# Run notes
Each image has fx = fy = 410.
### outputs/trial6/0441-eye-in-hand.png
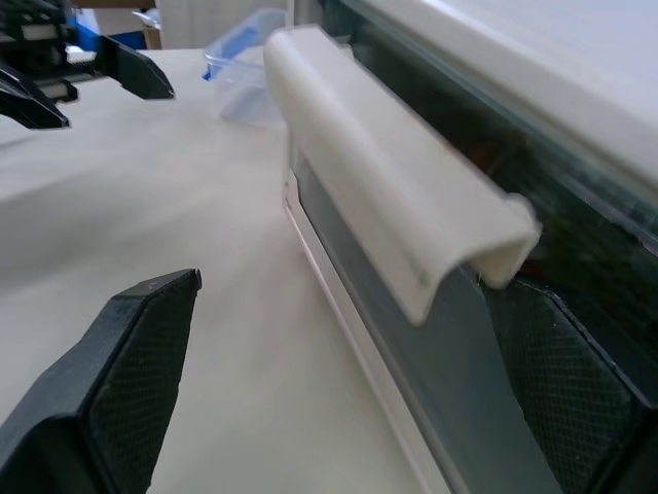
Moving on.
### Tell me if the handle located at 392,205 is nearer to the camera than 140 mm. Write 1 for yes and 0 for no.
1

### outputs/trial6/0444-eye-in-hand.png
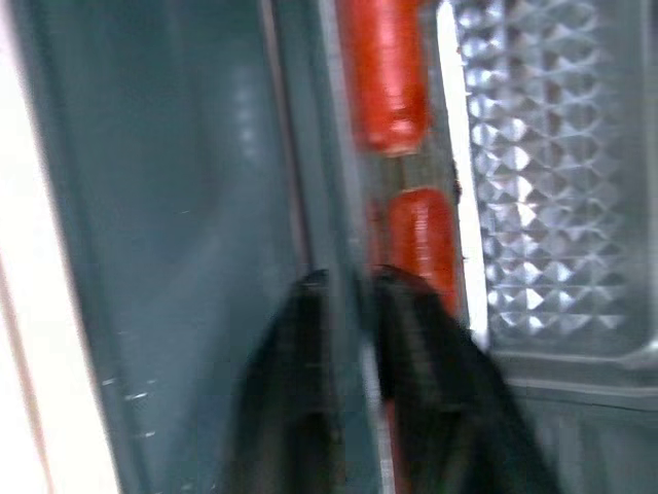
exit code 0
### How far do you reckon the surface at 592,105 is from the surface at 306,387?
Approx. 217 mm

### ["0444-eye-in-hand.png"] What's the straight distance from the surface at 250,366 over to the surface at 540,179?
Approx. 201 mm

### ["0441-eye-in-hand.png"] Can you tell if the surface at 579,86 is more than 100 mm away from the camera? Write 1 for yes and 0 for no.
0

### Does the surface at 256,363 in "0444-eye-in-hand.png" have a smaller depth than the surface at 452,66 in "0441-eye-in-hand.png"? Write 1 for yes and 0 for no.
1

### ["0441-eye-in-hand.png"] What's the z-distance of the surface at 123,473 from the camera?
Approx. 63 mm

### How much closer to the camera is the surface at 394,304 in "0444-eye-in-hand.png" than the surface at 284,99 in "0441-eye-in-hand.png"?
59 mm

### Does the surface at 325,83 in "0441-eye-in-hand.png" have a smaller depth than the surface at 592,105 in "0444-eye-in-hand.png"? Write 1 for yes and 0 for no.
1

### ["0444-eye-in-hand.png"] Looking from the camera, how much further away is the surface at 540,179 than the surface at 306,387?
Approx. 152 mm

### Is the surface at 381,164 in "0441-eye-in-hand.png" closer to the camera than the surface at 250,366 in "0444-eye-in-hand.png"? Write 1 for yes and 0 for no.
0

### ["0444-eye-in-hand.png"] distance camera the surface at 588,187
Approx. 206 mm

